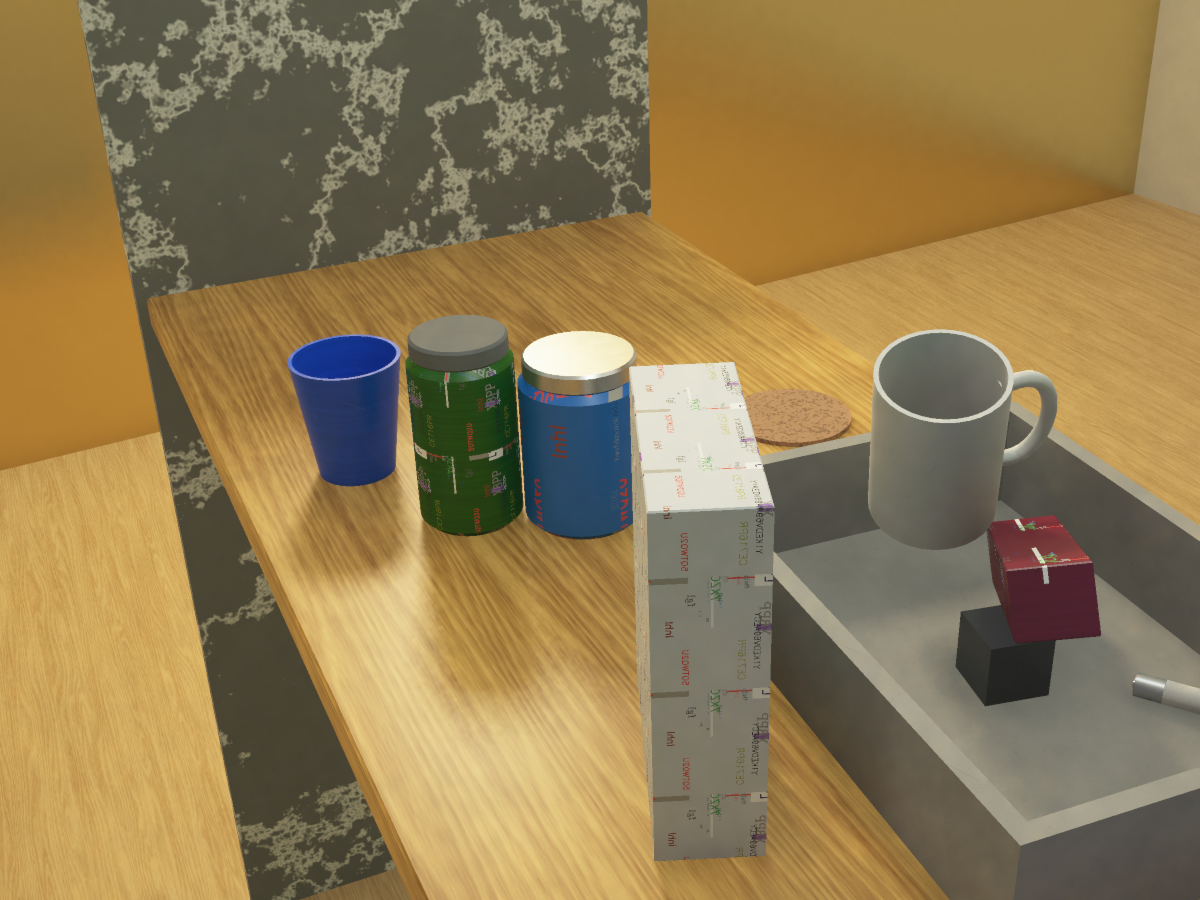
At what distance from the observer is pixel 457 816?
0.796 metres

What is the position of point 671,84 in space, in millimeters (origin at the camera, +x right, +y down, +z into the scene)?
(164, -840, 3389)

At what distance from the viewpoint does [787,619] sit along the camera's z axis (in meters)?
0.853

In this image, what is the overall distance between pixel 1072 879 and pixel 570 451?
45.0 centimetres

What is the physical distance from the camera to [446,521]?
3.437 feet

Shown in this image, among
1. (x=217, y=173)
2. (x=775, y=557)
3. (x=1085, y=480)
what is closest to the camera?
(x=775, y=557)

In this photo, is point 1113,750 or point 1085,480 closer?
point 1113,750

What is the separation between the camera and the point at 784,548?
1018 millimetres

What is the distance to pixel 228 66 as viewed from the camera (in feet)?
4.697

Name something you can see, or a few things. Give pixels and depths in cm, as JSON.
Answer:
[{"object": "jar", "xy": [464, 424], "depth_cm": 100.9}, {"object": "box", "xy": [701, 609], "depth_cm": 68.9}]

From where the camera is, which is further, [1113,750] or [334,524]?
[334,524]

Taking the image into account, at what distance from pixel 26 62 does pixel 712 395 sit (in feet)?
7.661

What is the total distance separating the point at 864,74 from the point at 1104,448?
48.41 inches

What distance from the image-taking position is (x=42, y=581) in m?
2.605

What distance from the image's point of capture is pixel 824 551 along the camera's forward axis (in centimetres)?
101.7

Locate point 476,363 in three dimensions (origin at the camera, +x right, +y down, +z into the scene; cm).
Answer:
(-8.3, -5.8, 99.4)

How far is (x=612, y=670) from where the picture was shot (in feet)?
2.980

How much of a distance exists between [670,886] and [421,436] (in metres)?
0.397
